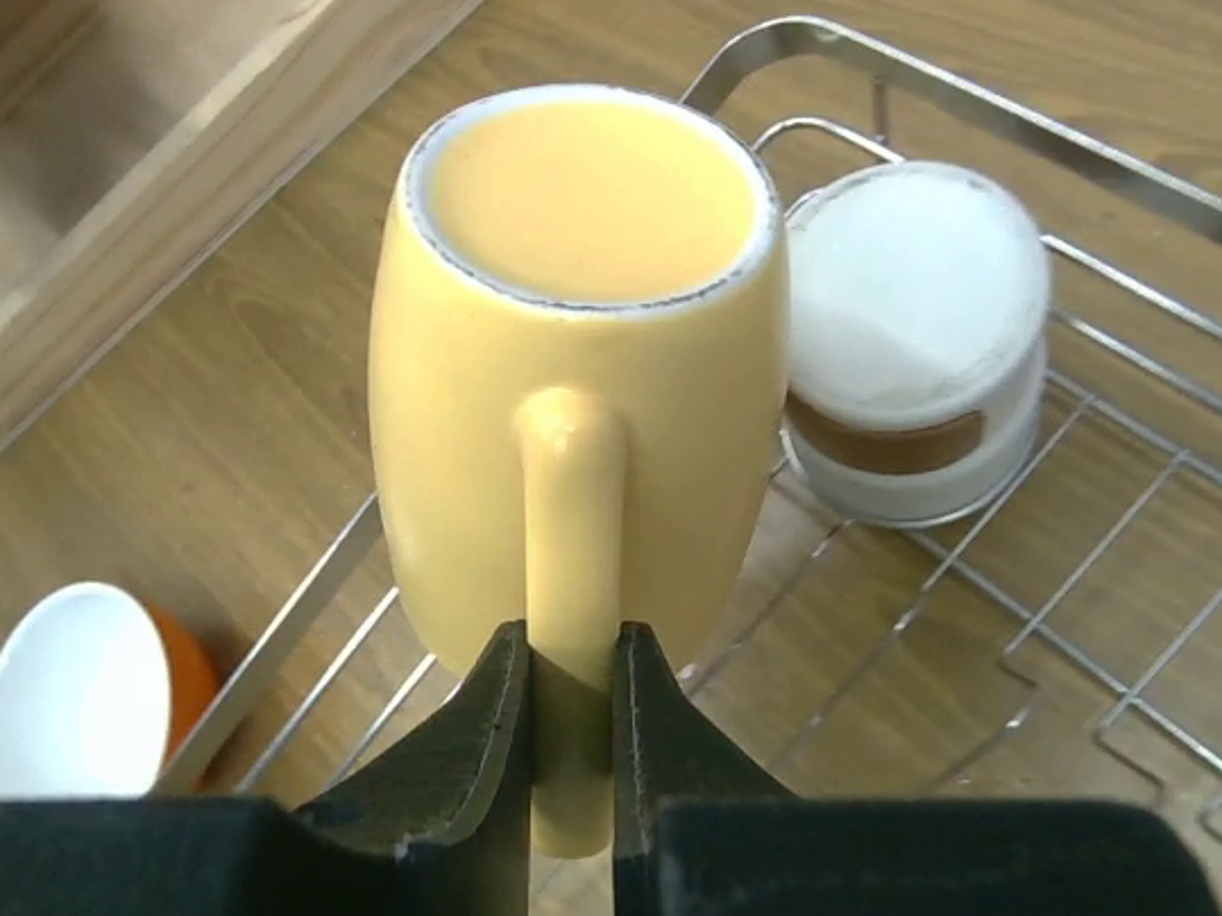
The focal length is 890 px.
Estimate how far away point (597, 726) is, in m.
0.133
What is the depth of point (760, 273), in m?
0.125
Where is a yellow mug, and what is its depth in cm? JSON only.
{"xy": [576, 318], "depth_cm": 11.6}
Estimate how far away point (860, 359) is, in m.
0.203
